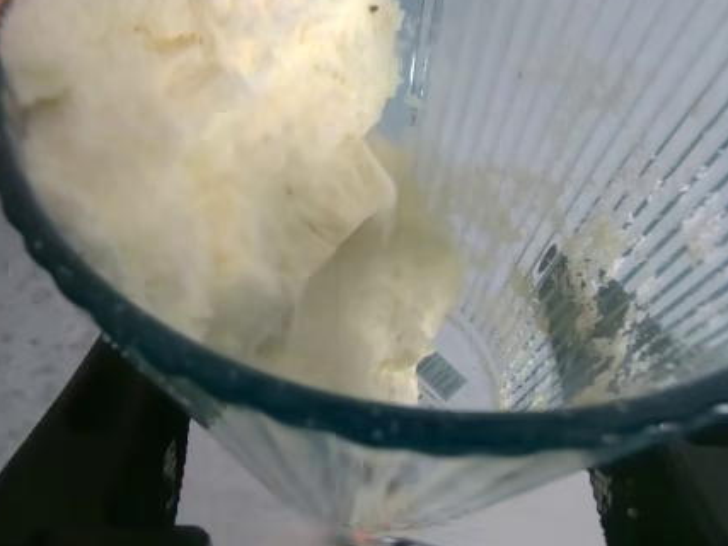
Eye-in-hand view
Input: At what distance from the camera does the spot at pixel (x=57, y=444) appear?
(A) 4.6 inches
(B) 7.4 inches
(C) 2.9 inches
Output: (C)
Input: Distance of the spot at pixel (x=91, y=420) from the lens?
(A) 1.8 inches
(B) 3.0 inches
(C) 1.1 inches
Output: (B)
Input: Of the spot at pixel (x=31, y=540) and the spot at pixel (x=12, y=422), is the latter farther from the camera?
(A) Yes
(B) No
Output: (A)
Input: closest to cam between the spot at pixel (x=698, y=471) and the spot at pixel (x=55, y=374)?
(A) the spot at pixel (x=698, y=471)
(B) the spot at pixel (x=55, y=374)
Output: (A)
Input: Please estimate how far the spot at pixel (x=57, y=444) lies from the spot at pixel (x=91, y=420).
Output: 0.2 inches
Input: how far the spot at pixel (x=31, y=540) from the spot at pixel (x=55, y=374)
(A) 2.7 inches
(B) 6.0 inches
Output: (B)
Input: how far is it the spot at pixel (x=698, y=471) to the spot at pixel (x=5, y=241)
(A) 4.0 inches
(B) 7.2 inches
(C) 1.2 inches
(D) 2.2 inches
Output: (B)
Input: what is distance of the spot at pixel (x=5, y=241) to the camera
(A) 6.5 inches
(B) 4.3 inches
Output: (A)
